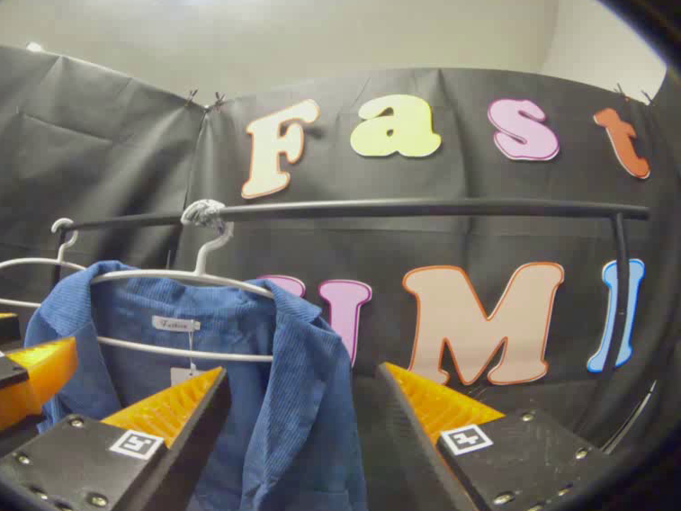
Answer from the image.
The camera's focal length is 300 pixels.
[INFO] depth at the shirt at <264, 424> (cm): 23.7
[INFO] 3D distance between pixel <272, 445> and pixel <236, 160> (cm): 89.4
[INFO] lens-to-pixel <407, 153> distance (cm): 67.7
